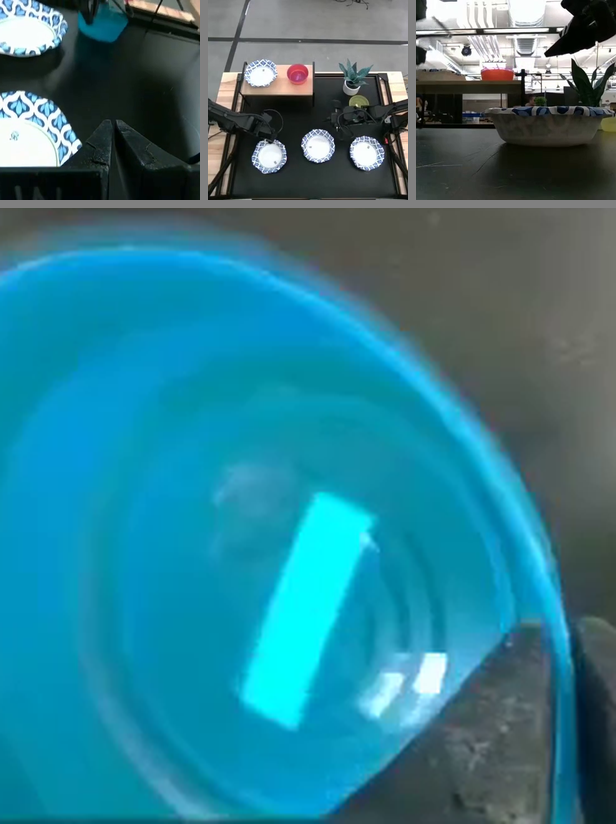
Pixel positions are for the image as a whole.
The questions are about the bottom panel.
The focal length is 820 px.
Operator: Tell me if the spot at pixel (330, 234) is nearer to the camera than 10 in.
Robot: yes
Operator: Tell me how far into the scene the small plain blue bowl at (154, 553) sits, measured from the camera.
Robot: 5.8 in
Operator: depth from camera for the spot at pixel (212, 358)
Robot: 5.1 in
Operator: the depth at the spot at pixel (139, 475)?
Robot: 5.7 in
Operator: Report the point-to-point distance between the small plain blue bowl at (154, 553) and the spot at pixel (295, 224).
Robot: 2.7 in
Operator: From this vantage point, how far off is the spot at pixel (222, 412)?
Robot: 5.4 in
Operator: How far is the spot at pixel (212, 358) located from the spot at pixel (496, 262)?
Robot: 2.3 in
